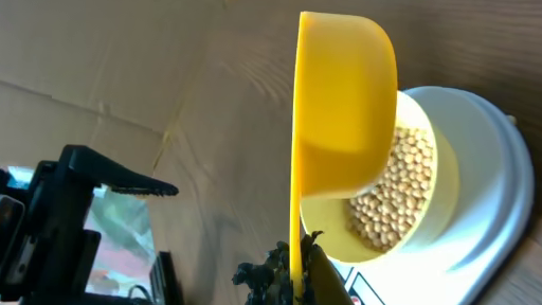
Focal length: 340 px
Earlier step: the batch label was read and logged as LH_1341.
checking depth order, the surface at 93,223 or the surface at 461,279 nearer the camera?
Answer:
the surface at 461,279
How far back from the lens is the surface at 78,87? A rough figure will do.
Answer:
874 millimeters
Looking at this photo, what's the depth of the surface at 438,57? A rough figure will do.
Answer:
297 millimeters
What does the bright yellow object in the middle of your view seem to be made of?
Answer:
Smooth plastic
Is the distance from the camera to the bowl at 416,190 smaller than the distance from the camera to the surface at 286,195? Return a boolean.
Answer:
true
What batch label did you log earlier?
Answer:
The batch label I logged was LH_1341.
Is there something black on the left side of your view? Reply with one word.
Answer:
Yes
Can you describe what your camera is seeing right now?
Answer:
A bright yellow scoop-like item is in front of a pale yellow container of small, round, beige beans or pellets, which is on a white object on a brown wood-grain surface. A black clamp-like device is at the lower left, with brown cardboard-like material behind it.
